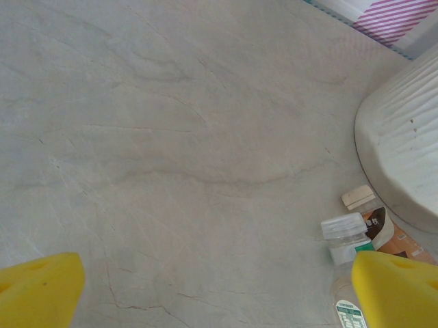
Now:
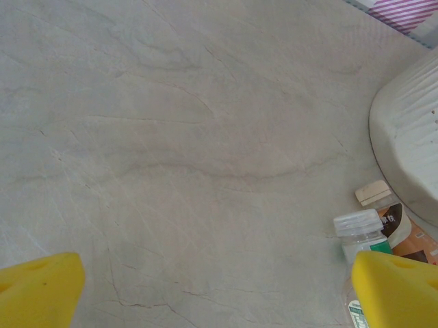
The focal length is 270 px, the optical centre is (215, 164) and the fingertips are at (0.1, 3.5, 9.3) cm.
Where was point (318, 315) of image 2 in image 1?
[307, 315]
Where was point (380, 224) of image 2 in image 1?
[364, 227]
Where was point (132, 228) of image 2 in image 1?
[128, 233]
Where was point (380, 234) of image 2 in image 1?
[365, 236]
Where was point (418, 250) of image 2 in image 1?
[400, 251]
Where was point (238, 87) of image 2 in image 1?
[229, 97]
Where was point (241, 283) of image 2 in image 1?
[233, 285]
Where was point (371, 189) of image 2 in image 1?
[356, 194]
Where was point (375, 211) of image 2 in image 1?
[360, 214]
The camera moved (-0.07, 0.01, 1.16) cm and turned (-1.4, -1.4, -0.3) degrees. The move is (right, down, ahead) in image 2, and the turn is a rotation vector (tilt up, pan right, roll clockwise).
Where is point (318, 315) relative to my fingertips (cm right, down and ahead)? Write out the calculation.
In image 1: (307, 315)
Lens distortion: small
Corrected for the turn = (307, 315) rotated by (1.4, 1.4, 0.3) degrees = (312, 308)
Disparity in y = 308 − 315 = -7 px, too small to triangulate
Depth ≈ 24.7 cm
Right of the camera ≈ 9.6 cm
Down from the camera ≈ 14.0 cm
Offset = (right, down, depth) − fingertips = (9.6, 14.0, 24.7) − (0.1, 3.5, 9.3) = (9.5, 10.5, 15.4) cm
Is that point where the fingertips would close? no
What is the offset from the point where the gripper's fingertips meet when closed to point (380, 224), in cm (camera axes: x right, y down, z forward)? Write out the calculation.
In image 1: (364, 227)
Lens distortion: small
Corrected for the turn = (364, 227) rotated by (1.4, 1.4, 0.3) degrees = (372, 222)
Disparity in x = 372 − 380 = -8 px, too small to triangulate
Depth ≈ 24.4 cm
Right of the camera ≈ 15.1 cm
Down from the camera ≈ 5.5 cm
Offset = (right, down, depth) − fingertips = (15.1, 5.5, 24.4) − (0.1, 3.5, 9.3) = (15.0, 2.0, 15.1) cm
Is that point where the fingertips would close? no
